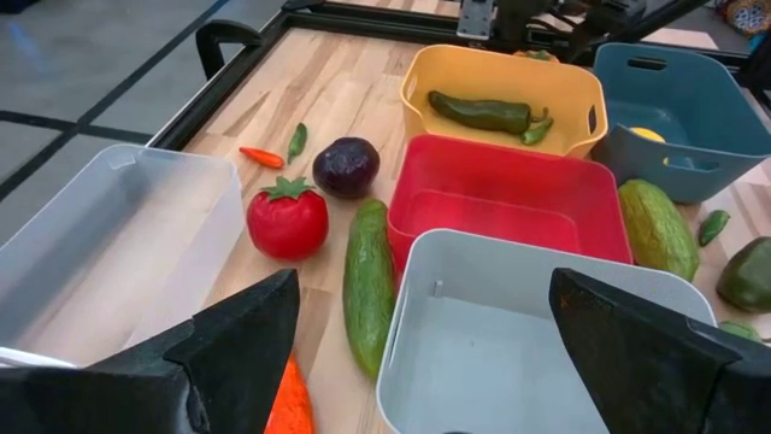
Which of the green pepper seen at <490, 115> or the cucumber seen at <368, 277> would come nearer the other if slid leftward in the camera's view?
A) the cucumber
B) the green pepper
B) the green pepper

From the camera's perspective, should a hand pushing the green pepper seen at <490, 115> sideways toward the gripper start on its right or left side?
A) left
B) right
B) right

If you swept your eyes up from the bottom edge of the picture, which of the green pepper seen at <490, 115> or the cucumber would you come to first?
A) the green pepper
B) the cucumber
B) the cucumber

